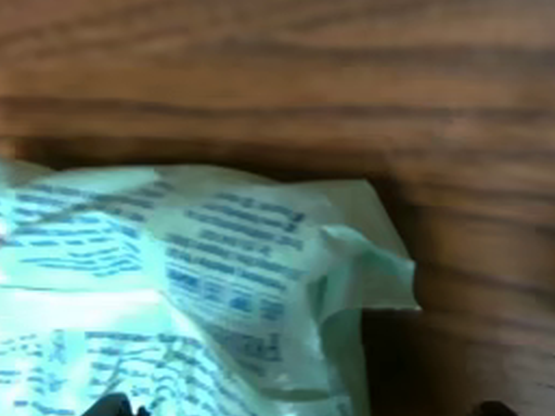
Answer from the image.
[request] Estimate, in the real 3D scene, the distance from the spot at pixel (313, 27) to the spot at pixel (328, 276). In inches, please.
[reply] around 1.5 in
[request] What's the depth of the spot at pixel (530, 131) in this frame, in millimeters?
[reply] around 94 mm
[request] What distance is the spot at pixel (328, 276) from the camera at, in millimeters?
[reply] around 104 mm
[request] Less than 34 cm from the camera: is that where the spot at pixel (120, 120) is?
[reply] yes
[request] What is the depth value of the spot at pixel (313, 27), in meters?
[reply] around 0.109 m
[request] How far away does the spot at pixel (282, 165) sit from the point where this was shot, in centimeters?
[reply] around 12.4 cm
